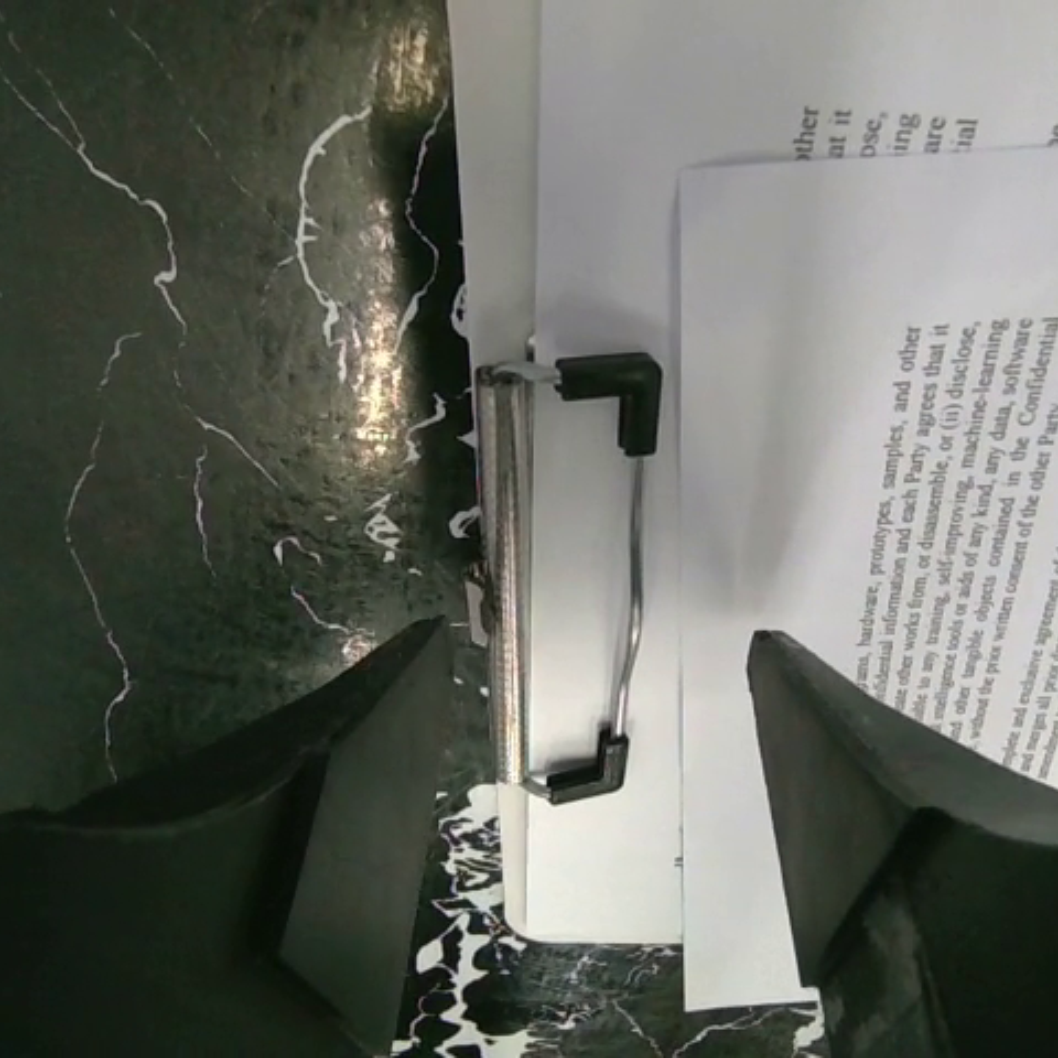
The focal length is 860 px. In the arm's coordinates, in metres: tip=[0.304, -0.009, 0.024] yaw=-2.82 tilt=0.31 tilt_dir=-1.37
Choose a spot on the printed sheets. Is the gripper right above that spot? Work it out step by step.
Printed sheets: pixel (966, 552)
Spot straight below the gripper: (603, 600)
Offset right in the picture ≈ 0.066 m
Offset up in the picture ≈ 0.012 m
Picture right, in the arm's axes = (cos(yaw), sin(yaw)) = (cos(-2.82), sin(-2.82)) = (-0.949, -0.316)
Picture up, in the arm's axes = (-sin(yaw), cos(yaw)) = (0.316, -0.949)
Move = offset right × picture right + offset up × picture up = 0.066 × (-0.949, -0.316) + 0.012 × (0.316, -0.949) = (-0.059, -0.032) m
Goal = tip + move = (0.304, -0.009) + (-0.059, -0.032) = (0.245, -0.041) m
Distance to move = √((-0.059)² + (-0.032)²) = 0.067 m
Lined up (within 0.02 m)? 0.067 ≥ 0.02, so no
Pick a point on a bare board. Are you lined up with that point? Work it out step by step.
Bare board: pixel (512, 869)
Spot straight below the gripper: (603, 600)
Offset right in the picture ≈ -0.021 m
Offset up in the picture ≈ -0.082 m
Picture right, in the arm's axes = (cos(yaw), sin(yaw)) = (cos(-2.82), sin(-2.82)) = (-0.949, -0.316)
Picture up, in the arm's axes = (-sin(yaw), cos(yaw)) = (0.316, -0.949)
Move = offset right × picture right + offset up × picture up = -0.021 × (-0.949, -0.316) + (-0.082) × (0.316, -0.949) = (-0.006, 0.084) m
Goal = tip + move = (0.304, -0.009) + (-0.006, 0.084) = (0.298, 0.075) m
Distance to move = √((-0.006)² + 0.084²) = 0.084 m
Lined up (within 0.02 m)? 0.084 ≥ 0.02, so no
